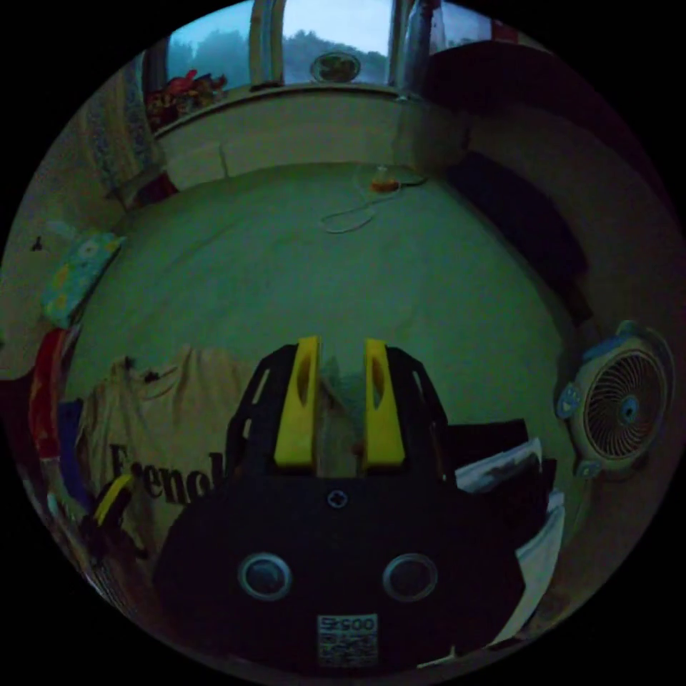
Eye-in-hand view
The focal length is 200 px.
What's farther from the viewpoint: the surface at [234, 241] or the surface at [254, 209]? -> Out of the surface at [234, 241] and the surface at [254, 209], the one further from the camera is the surface at [254, 209].
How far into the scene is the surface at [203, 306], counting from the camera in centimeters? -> The range from the camera to the surface at [203, 306] is 48.8 cm.
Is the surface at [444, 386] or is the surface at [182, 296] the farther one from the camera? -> Measured from the camera, the farther of the surface at [444, 386] and the surface at [182, 296] is the surface at [182, 296].
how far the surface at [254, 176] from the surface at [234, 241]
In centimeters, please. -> The straight-line distance between the surface at [254, 176] and the surface at [234, 241] is 86.3 cm.
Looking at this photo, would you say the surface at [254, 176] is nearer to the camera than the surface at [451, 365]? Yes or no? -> No.
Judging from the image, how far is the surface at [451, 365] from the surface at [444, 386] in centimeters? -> The segment joining the surface at [451, 365] and the surface at [444, 386] has a length of 5.4 cm.
